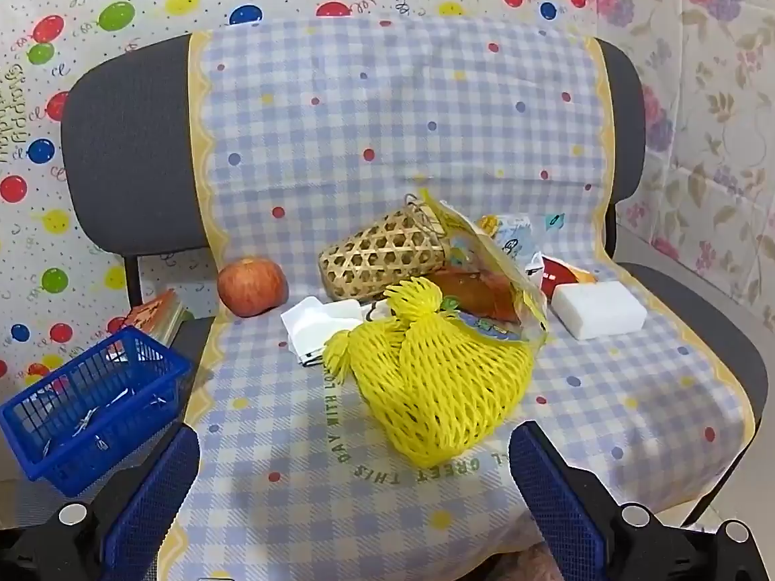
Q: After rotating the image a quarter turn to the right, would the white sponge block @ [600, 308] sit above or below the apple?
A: Below.
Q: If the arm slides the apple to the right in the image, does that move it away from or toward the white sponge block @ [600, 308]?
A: Toward.
